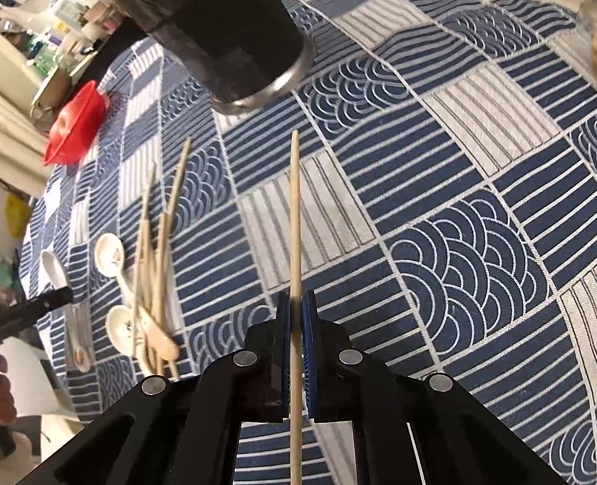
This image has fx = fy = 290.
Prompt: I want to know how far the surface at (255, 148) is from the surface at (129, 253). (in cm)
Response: 15.6cm

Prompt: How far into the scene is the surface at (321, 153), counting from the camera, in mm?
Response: 189mm

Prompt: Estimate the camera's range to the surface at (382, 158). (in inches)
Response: 6.7in

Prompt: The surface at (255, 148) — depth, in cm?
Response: 21.5cm

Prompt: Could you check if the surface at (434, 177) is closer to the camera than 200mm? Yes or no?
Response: Yes

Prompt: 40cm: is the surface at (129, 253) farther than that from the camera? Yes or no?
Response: No

